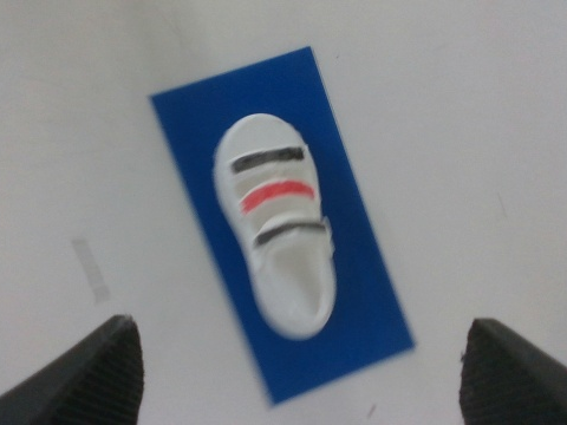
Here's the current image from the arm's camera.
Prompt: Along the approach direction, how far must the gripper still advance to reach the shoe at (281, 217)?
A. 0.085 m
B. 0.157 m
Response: B.

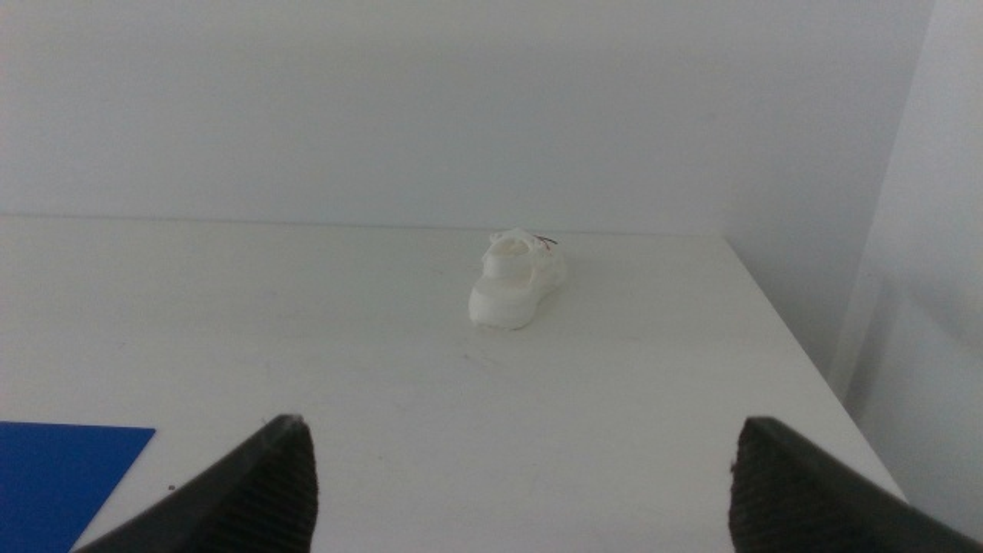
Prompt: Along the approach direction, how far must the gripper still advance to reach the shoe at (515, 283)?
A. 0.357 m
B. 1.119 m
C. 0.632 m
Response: A.

